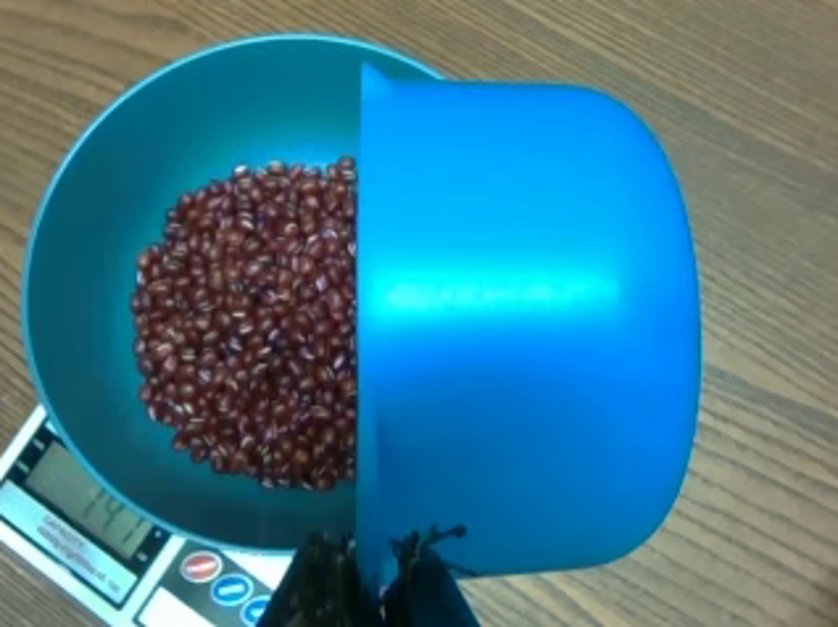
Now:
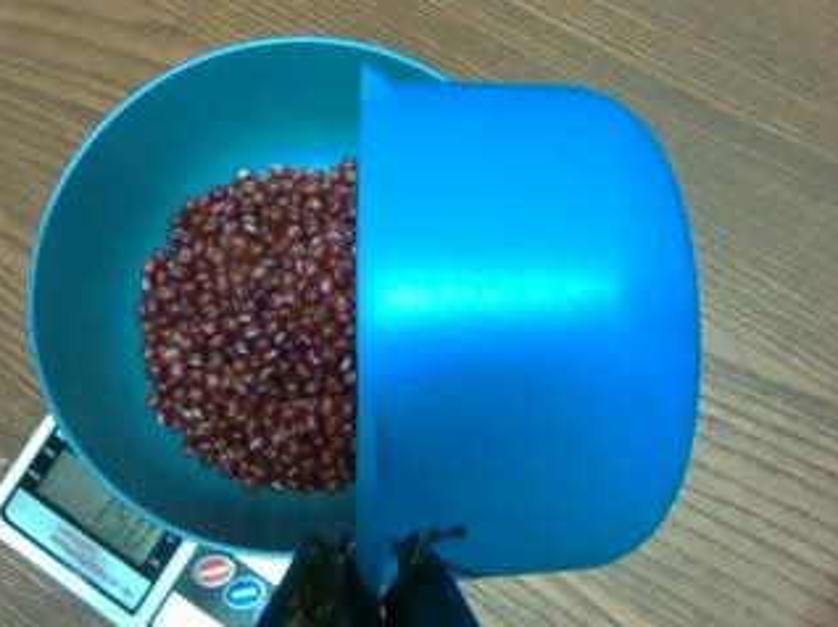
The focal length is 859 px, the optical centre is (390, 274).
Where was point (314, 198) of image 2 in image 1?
[311, 196]
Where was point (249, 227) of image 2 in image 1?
[245, 224]
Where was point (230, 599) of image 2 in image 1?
[217, 595]
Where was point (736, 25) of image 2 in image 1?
[735, 34]
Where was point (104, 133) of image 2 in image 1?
[102, 125]
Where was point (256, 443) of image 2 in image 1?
[248, 440]
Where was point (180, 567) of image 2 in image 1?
[167, 562]
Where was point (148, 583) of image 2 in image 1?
[135, 578]
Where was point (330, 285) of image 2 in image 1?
[325, 283]
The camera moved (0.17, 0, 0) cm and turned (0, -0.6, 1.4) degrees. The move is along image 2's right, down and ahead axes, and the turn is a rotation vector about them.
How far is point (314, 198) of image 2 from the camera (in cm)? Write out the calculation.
In image 1: (311, 196)
Lens distortion: small
Without the rotation = (311, 196) rotated by (0, 0.6, -1.4) degrees = (318, 198)
Shift in x = 318 - 314 = 4 px, too small to triangulate
Depth by eye ≈ 32.7 cm
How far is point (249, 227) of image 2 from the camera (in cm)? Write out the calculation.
In image 1: (245, 224)
Lens distortion: small
Without the rotation = (245, 224) rotated by (0, 0.6, -1.4) degrees = (253, 228)
Shift in x = 253 - 249 = 4 px, too small to triangulate
Depth by eye ≈ 32.1 cm
